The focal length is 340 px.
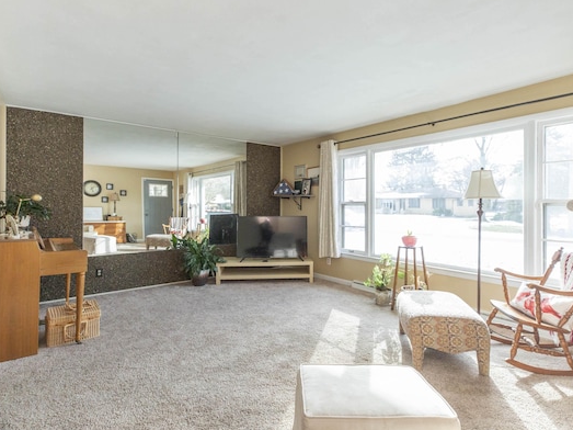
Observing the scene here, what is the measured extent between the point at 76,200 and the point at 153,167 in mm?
1172

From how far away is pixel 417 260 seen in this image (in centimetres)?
419

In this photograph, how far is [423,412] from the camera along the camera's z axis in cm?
120

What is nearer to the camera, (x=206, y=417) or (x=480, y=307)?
(x=206, y=417)

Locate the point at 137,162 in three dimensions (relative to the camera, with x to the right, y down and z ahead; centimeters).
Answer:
(-219, -77, 498)

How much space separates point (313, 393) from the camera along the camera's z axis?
4.32ft

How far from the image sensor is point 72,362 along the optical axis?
98.7 inches

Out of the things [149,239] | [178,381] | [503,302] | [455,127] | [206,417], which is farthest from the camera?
[149,239]

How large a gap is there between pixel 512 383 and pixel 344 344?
1180 millimetres

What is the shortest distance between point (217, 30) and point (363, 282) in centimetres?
369

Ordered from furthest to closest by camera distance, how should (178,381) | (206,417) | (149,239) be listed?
(149,239) → (178,381) → (206,417)

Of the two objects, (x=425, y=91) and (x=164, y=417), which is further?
(x=425, y=91)

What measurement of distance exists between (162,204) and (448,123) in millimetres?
4014

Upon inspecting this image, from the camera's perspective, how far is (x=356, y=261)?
493 cm

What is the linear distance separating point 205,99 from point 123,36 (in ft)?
4.33

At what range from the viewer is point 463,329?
229 centimetres

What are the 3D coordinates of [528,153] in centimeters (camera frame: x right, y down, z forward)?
(232, -59, 317)

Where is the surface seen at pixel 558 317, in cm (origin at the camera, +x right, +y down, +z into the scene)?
(199, 75, 243)

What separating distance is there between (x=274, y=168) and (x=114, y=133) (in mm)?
2620

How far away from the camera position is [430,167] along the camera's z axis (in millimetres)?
4059

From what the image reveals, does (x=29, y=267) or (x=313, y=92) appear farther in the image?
(x=313, y=92)

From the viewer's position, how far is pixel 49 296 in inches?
164

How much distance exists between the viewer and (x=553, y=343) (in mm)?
2814
